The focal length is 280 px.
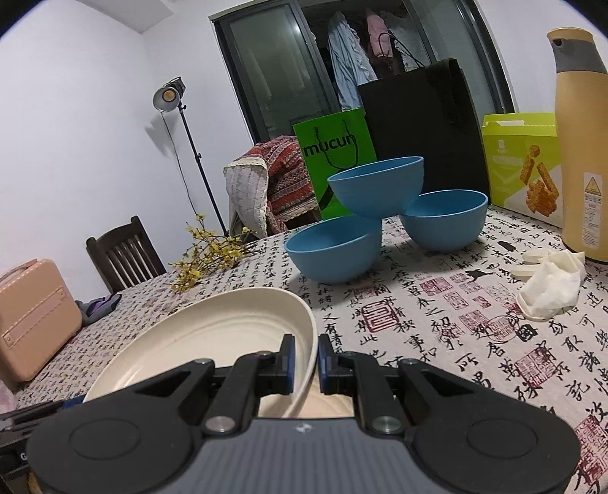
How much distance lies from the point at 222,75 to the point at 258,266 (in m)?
1.899

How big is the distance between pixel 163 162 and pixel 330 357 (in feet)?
6.840

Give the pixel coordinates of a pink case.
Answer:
(34, 319)

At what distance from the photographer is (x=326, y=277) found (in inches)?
15.56

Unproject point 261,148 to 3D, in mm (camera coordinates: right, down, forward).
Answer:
(-206, -585, 1216)

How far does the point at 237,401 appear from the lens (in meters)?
0.064

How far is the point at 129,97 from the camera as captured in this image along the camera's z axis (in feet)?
4.373

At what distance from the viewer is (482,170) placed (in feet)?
1.620

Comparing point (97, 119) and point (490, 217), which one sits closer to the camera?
point (490, 217)

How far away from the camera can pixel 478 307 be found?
0.268m

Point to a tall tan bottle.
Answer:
[581, 151]

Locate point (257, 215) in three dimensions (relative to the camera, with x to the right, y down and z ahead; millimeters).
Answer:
(-193, -236, 1111)

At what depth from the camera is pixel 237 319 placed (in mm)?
210

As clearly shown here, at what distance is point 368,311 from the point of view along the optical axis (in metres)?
0.336

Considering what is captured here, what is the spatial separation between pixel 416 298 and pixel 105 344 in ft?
1.986

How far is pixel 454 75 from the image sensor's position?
0.417 m

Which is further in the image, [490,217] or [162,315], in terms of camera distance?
[162,315]

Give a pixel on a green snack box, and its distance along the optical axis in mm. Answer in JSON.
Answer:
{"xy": [521, 160], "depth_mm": 373}

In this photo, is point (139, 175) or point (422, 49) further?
point (422, 49)

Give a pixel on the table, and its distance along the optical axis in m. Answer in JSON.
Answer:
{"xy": [436, 304], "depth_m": 0.302}

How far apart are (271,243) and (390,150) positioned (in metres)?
0.390
